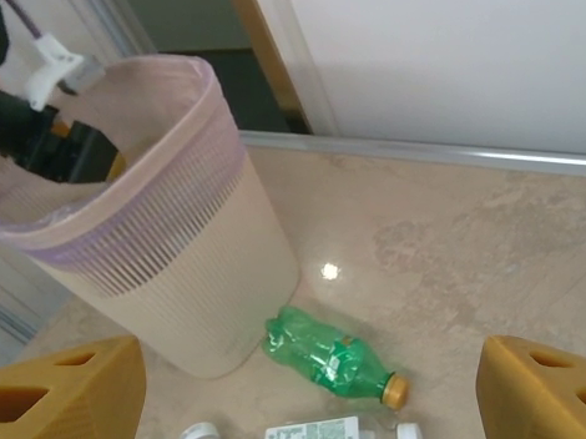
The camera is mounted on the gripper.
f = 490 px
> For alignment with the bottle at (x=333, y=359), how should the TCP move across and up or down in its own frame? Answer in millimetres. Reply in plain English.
To center the bottle at (x=333, y=359) on the tool axis, the gripper moves 22 mm to the right and 307 mm down.
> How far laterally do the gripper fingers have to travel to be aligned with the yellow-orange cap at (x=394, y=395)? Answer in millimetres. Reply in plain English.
Lining my fingers up with the yellow-orange cap at (x=394, y=395) takes a sideways move of 79 mm to the right.
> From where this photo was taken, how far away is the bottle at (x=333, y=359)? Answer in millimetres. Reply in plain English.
Along the camera's viewing axis, the bottle at (x=333, y=359) is 490 mm out.
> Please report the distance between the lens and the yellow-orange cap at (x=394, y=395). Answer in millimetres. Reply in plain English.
Judging by eye, the yellow-orange cap at (x=394, y=395) is 468 mm from the camera.
